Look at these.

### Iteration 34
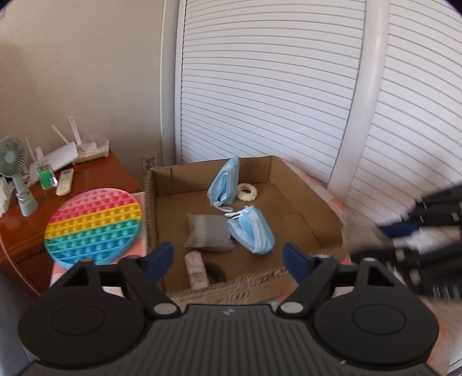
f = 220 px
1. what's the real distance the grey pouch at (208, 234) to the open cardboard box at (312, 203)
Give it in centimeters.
Close to 17.5 cm.
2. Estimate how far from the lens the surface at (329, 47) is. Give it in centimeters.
It's 36.1 cm away.

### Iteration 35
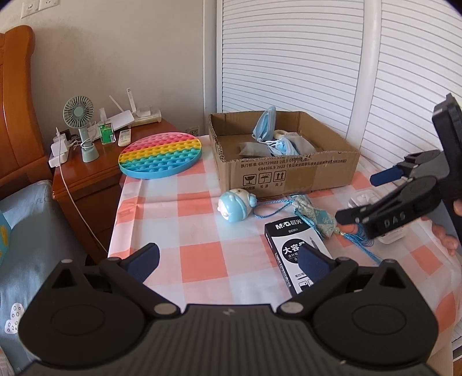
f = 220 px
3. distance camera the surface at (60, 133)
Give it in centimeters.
Maybe 61.5 cm.
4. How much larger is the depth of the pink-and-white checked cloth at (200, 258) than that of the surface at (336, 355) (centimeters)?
The pink-and-white checked cloth at (200, 258) is 23.1 cm farther back.
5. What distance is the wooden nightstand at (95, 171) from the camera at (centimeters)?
Close to 53.5 cm.
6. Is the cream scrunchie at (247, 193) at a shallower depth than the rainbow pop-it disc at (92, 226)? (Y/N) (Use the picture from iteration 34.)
N.
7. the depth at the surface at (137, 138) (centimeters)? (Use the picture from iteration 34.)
88.6 cm, roughly.
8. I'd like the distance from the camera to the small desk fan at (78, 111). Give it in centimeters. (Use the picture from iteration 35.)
The small desk fan at (78, 111) sits about 50.2 cm away.
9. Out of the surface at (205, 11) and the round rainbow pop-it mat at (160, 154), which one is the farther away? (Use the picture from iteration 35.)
The surface at (205, 11) is further away.
